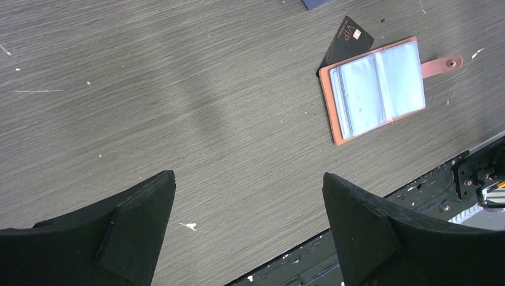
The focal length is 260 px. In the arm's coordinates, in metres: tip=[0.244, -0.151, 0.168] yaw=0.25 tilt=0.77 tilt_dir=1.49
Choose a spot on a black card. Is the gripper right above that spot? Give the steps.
Black card: pixel (353, 41)
Going straight down, the gripper lands at: (208, 140)
Error right in the picture ≈ 0.189 m
Error up in the picture ≈ 0.121 m
Picture right, in the arm's axes = (cos(yaw), sin(yaw)) = (cos(0.25), sin(0.25)) = (0.969, 0.247)
Picture up, in the arm's axes = (-sin(yaw), cos(yaw)) = (-0.247, 0.969)
Move = error right · picture right + error up · picture up = 0.189 · (0.969, 0.247) + 0.121 · (-0.247, 0.969) = (0.153, 0.164) m
Target = tip + move = (0.244, -0.151) + (0.153, 0.164) = (0.397, 0.013) m
Length of the move = √(0.153² + 0.164²) = 0.224 m
Lined up (within 0.02 m)? 0.224 ≥ 0.02, so no
